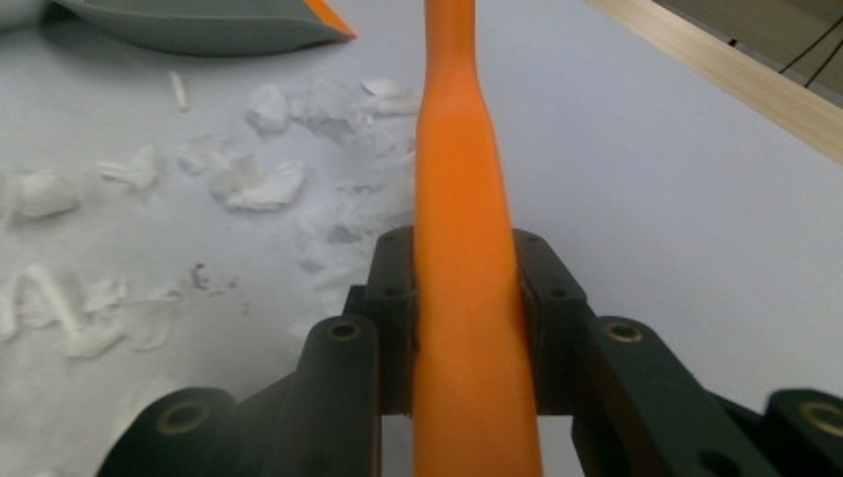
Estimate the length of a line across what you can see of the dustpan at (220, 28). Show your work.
Actual span ≈ 12.7 cm
Edges: (104, 28), (348, 28)
Span in the image = 348 - 104 = 244 px
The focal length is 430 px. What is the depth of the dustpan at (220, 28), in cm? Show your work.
Distance = focal length × actual span / span in the image = 430 × 12.7 / 244 = 22.4 cm
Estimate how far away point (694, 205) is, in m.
0.206
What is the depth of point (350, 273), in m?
0.167
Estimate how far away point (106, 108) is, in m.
0.211
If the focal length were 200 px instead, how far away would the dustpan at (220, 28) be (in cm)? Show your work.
Distance = focal length × actual span / span in the image = 200 × 12.7 / 244 = 10.4 cm
